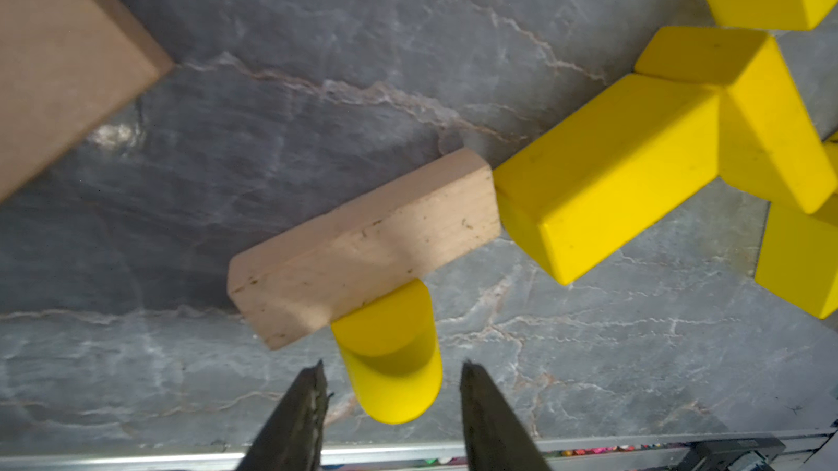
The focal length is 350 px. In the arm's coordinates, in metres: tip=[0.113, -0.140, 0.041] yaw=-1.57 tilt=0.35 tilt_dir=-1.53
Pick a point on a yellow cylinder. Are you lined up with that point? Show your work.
Yellow cylinder: at (385, 337)
Spot straight below the gripper: (384, 386)
Gap right in the image ≈ 0.002 m
Gap up in the image ≈ 0.012 m
Image right, in the arm's axes = (cos(yaw), sin(yaw)) = (cos(-1.57), sin(-1.57)) = (0.001, -1.000)
Image up, in the arm's axes = (-sin(yaw), cos(yaw)) = (1.000, 0.001)
Move = gap right · image right + gap up · image up = 0.002 · (0.001, -1.000) + 0.012 · (1.000, 0.001) = (0.012, -0.002) m
New position = tip + move = (0.113, -0.140) + (0.012, -0.002) = (0.125, -0.142) m
Distance to move = √(0.012² + (-0.002)²) = 0.012 m
Lined up (within 0.02 m)? 0.012 < 0.02, so yes
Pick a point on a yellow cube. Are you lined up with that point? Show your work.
Yellow cube: at (629, 156)
Spot straight below the gripper: (384, 386)
Gap right in the image ≈ 0.069 m
Gap up in the image ≈ 0.053 m
Image right, in the arm's axes = (cos(yaw), sin(yaw)) = (cos(-1.57), sin(-1.57)) = (0.001, -1.000)
Image up, in the arm's axes = (-sin(yaw), cos(yaw)) = (1.000, 0.001)
Move = gap right · image right + gap up · image up = 0.069 · (0.001, -1.000) + 0.053 · (1.000, 0.001) = (0.053, -0.069) m
New position = tip + move = (0.113, -0.140) + (0.053, -0.069) = (0.166, -0.209) m
Distance to move = √(0.053² + (-0.069)²) = 0.087 m
Lined up (within 0.02 m)? 0.087 ≥ 0.02, so no
